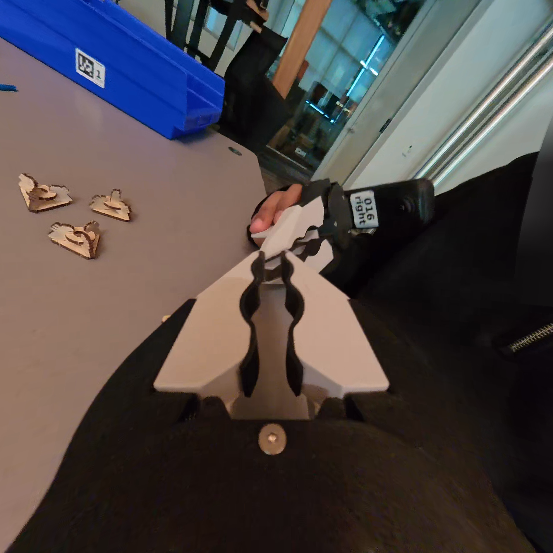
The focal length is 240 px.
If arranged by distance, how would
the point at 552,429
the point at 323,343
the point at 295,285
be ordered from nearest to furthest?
1. the point at 323,343
2. the point at 295,285
3. the point at 552,429

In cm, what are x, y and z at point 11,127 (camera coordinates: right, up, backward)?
(-25.9, 14.6, -23.3)

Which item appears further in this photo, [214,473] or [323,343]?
[323,343]

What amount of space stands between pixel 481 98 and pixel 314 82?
3.369 meters

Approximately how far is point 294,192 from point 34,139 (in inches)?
10.47

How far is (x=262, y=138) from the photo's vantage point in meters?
2.197

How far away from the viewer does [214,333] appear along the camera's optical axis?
0.080 metres

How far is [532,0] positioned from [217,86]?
3264mm

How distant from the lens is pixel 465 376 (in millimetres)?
202

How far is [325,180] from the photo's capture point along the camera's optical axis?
239 mm

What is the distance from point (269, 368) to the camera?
19.5 cm

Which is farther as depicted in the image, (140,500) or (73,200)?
(73,200)

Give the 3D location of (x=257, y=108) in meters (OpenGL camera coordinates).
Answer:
(-0.161, 1.418, -2.006)

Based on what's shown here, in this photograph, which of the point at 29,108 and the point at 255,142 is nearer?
the point at 29,108

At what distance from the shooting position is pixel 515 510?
0.157 metres

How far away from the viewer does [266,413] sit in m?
0.168

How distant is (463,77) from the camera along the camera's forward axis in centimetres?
226.5

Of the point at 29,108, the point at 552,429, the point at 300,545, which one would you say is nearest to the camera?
the point at 300,545

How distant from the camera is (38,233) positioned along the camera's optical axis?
0.173m

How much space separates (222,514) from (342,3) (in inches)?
255.28

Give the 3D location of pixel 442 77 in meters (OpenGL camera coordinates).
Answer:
(1.598, 1.903, -2.271)

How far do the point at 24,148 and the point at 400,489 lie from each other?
353mm

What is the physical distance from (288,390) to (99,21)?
51.1cm
